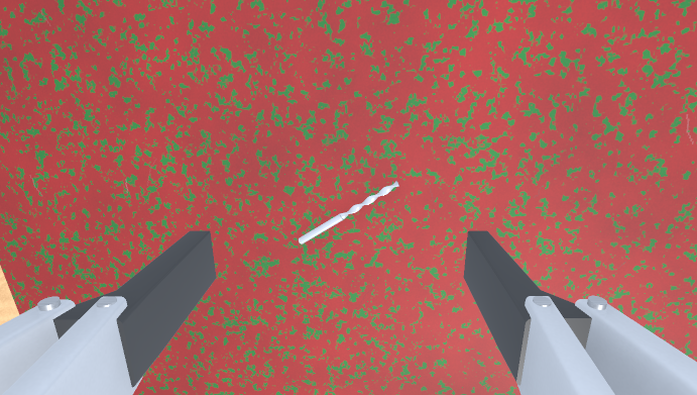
> What distance separates pixel (36, 273) from the camera? Answer in m. No need to be exact.
0.23
> does pixel (143, 64) exceed 0.1 m in distance from the camera
(Y/N)
Y
> Can you tell me whether pixel (536, 224) or pixel (297, 279) is closer to the camera?
pixel (536, 224)
> What's the camera depth reading for pixel (567, 109)? Answer in m. No need to be exact.
0.15
